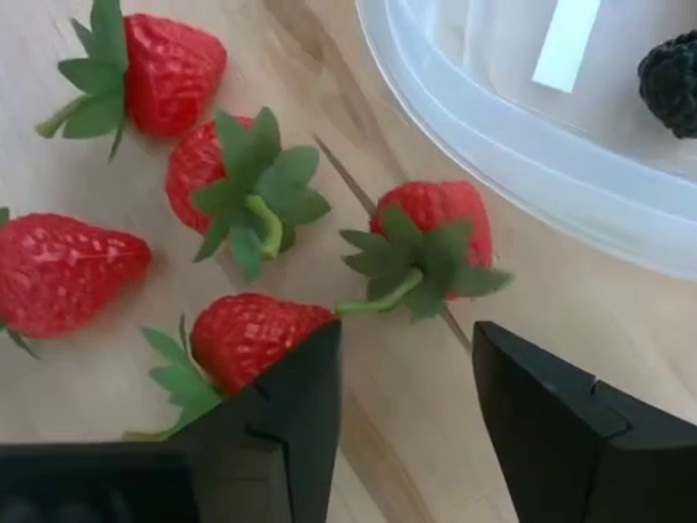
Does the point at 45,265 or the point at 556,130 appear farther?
the point at 556,130

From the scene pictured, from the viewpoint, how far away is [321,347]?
0.291 feet

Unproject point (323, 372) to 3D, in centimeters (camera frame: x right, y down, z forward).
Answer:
(-0.4, 1.8, 7.8)

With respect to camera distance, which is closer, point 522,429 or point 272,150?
point 522,429

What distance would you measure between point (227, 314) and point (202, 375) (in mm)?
16

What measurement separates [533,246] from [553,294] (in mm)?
15

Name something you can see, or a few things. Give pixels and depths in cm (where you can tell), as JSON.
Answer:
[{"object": "dark ball", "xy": [691, 80], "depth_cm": 11.6}, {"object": "clear tupperware", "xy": [568, 196]}]

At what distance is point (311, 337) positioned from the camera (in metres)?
0.094

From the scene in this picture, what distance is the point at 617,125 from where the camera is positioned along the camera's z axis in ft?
0.443

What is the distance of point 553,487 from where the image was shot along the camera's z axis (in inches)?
2.74

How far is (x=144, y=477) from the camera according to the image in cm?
3.6

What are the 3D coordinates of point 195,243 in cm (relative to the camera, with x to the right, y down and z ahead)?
(-4.4, -0.5, 13.9)

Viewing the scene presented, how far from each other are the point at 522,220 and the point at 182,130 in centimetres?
10.0

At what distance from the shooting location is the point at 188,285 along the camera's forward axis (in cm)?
13.7

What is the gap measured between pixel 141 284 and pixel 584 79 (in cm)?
14.4

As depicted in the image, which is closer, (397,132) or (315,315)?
(315,315)

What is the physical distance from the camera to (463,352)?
5.10 inches

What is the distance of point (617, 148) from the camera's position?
134mm
